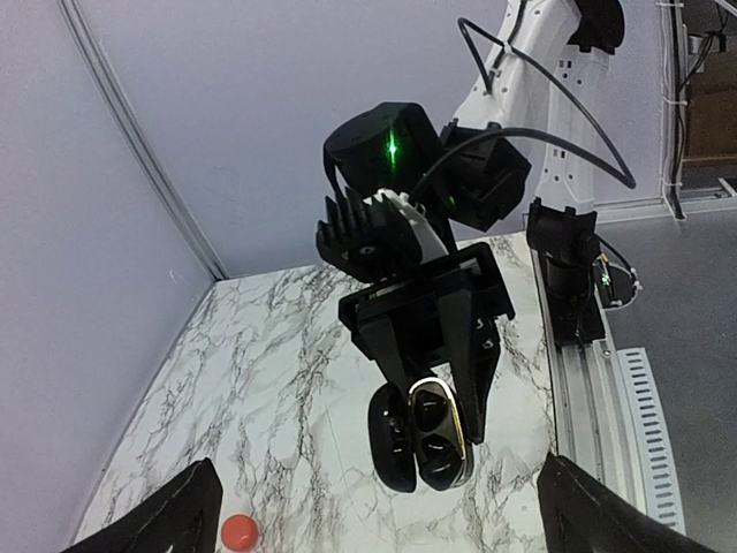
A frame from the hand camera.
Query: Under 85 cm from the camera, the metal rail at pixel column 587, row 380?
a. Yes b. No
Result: a
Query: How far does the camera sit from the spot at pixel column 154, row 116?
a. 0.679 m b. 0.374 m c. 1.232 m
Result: a
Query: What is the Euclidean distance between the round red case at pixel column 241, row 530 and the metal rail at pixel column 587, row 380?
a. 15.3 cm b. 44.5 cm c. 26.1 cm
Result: b
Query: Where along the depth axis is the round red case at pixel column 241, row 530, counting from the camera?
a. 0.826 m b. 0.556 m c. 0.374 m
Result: c
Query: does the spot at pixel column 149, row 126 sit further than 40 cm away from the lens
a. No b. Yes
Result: b
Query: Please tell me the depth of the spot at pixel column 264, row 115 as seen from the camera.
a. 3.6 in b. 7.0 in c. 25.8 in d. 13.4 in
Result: c
